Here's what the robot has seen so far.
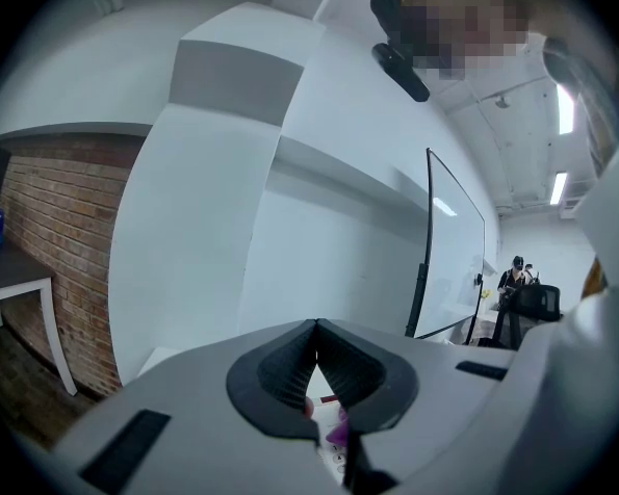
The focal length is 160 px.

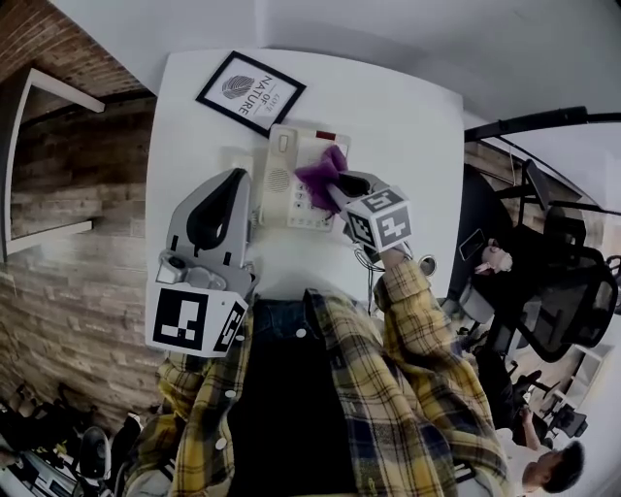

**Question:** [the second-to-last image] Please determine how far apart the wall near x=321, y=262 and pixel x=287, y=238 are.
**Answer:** 18.8 centimetres.

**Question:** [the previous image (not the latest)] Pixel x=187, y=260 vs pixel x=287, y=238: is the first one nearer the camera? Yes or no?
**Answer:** Yes.

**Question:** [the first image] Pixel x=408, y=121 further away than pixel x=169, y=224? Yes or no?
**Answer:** Yes.

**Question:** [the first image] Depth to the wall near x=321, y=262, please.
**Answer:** 69.8 centimetres.

